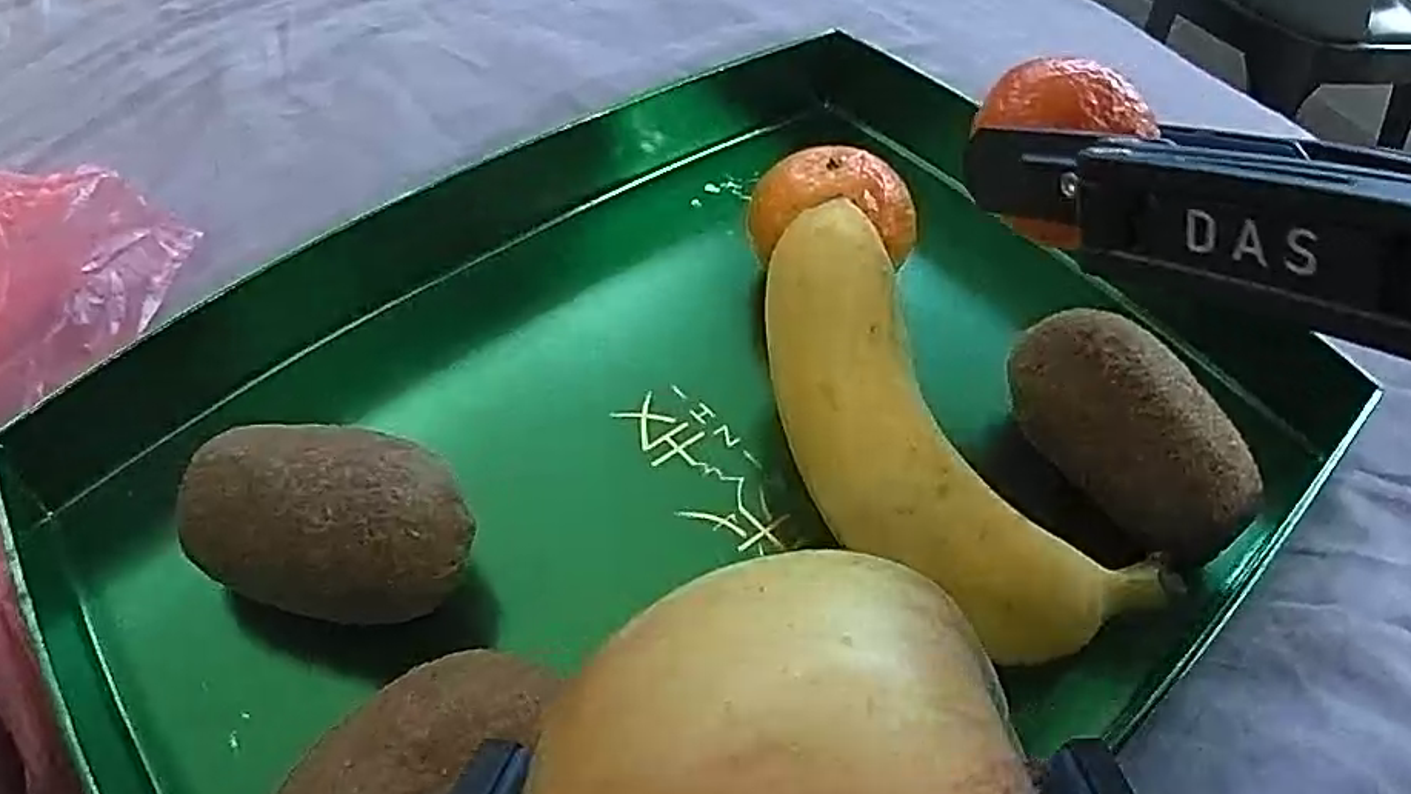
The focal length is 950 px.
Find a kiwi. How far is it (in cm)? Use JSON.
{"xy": [337, 523], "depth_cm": 17.3}
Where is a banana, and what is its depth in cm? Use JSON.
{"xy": [894, 490], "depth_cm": 19.1}
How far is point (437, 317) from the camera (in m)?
0.247
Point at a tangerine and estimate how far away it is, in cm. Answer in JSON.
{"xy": [817, 177], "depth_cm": 24.1}
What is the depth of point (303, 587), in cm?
17.5
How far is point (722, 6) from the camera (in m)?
0.367
